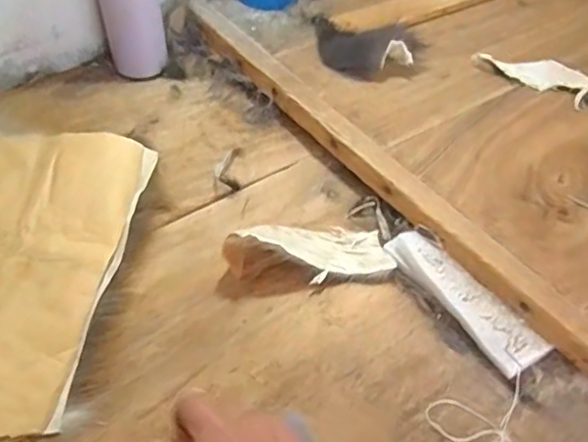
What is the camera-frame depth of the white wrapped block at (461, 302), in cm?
48.0
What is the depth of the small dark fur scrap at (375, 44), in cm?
64.6
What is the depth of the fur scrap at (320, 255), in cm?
50.7
